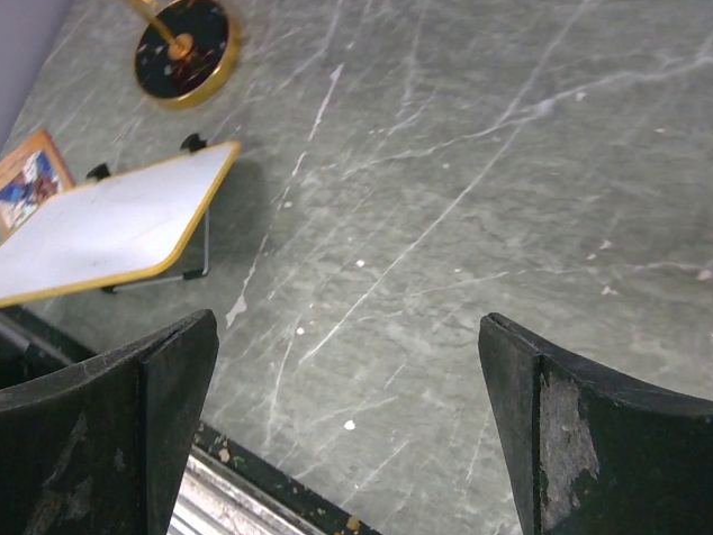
(1) Depth order question: does the point at 222,384 come after the point at 517,200 going away from the camera? True or false?
Solution: true
(2) The point at 47,506 vs the point at 643,362, which is nearer the lens? Answer in a sentence.
Solution: The point at 47,506 is nearer the lens.
(3) please estimate depth for the point at 670,342
Round it. Tell me briefly.
Solution: Somewhere near 14 inches.
(4) What's the depth of the point at 487,435 in this frame? Round it. Tell me briefly.
Solution: Close to 15 inches.
(5) Estimate the distance from the camera to the point at 655,296. Round it. Answer in a sentence.
Solution: Its depth is about 14 inches.
